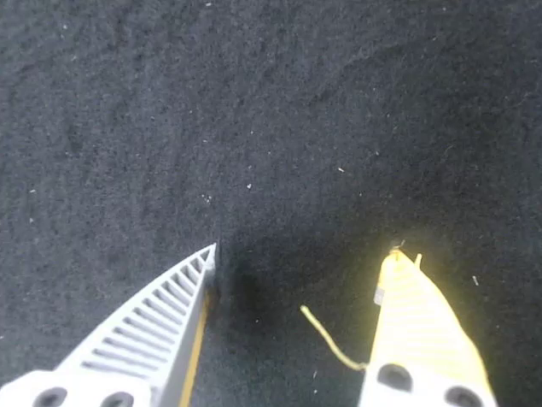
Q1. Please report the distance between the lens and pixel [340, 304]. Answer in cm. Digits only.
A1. 13.5

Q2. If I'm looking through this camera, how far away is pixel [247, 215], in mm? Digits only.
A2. 138

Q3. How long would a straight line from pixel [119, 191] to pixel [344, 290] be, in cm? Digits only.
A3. 8.7

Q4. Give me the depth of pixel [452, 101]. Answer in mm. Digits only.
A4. 139

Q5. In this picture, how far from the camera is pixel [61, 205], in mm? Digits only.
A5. 140

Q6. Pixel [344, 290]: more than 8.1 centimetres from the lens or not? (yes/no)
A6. Yes.

